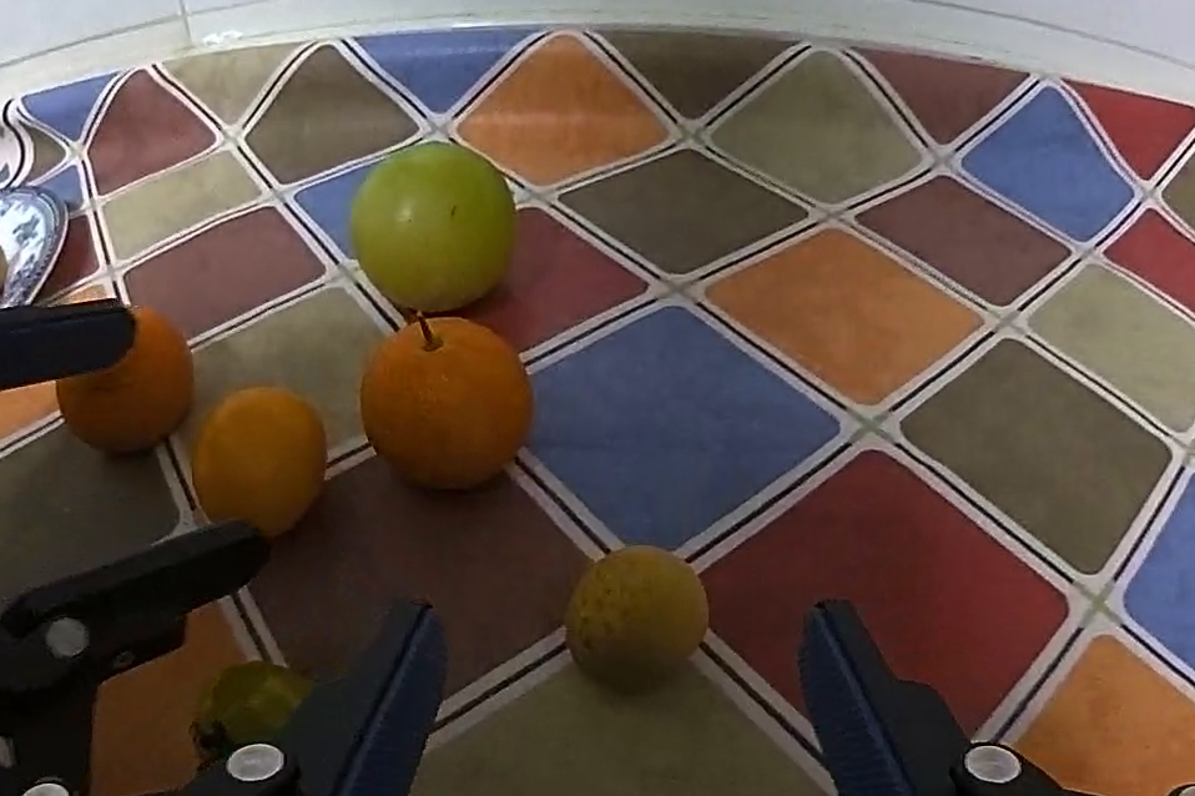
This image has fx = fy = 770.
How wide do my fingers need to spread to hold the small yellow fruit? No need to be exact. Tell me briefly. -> Roughly 29 millimetres.
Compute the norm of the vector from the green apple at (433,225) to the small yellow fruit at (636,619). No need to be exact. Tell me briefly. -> Roughly 123 millimetres in a straight line.
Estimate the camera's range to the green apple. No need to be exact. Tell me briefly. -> Estimated at 203 millimetres.
